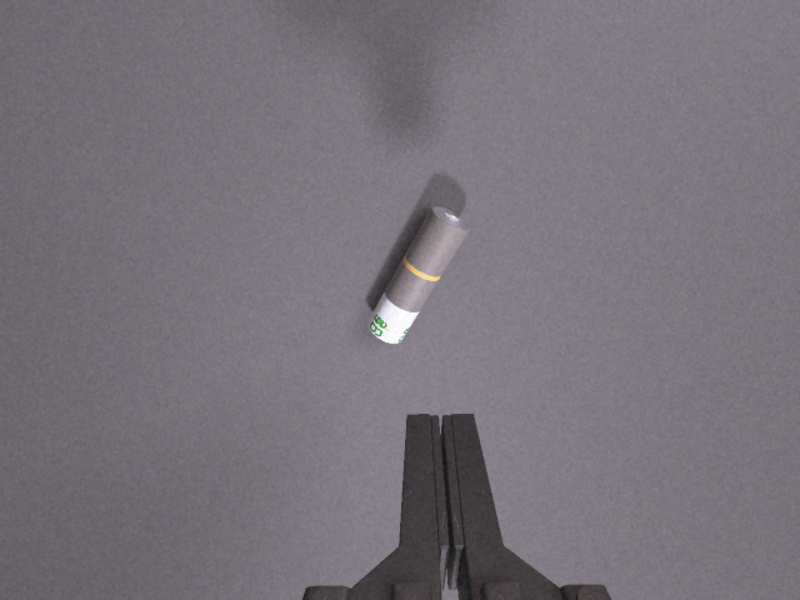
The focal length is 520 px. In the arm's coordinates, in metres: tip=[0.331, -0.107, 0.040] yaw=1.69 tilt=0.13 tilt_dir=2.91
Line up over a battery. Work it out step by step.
Battery: at (418, 274)
Spot straight below the gripper: (418, 305)
Gap right in the picture ~ 0.000 m
Gap up in the picture ~ 0.013 m
Picture right, in the arm's axes = (cos(yaw), sin(yaw)) = (cos(1.69), sin(1.69)) = (-0.119, 0.993)
Picture up, in the arm's axes = (-sin(yaw), cos(yaw)) = (-0.993, -0.119)
Move = gap right * picture right + gap up * picture up = 0.000 * (-0.119, 0.993) + 0.013 * (-0.993, -0.119) = (-0.013, -0.002) m
Target = tip + move = (0.331, -0.107) + (-0.013, -0.002) = (0.318, -0.109) m
Distance to move = sqrt((-0.013)**2 + (-0.002)**2) = 0.013 m
Lined up already (within 0.02 m)? 0.013 < 0.02, so yes
